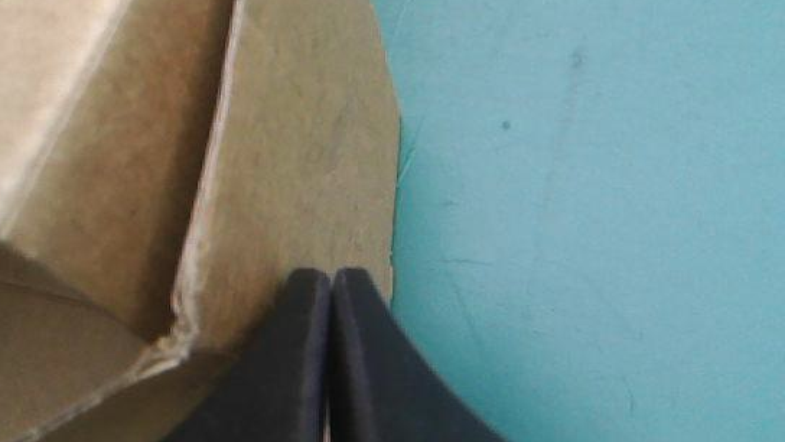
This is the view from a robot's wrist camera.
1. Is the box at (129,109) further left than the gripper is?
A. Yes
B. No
A
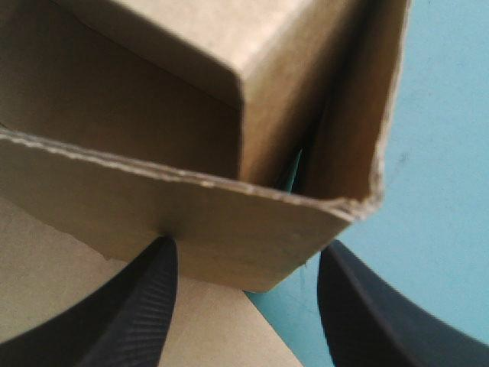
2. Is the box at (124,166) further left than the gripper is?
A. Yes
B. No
A
